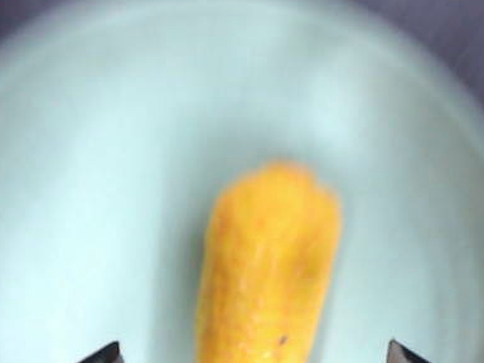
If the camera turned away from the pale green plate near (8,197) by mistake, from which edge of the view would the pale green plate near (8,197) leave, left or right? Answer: left
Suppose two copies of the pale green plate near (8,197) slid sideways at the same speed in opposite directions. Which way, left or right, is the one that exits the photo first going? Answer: left
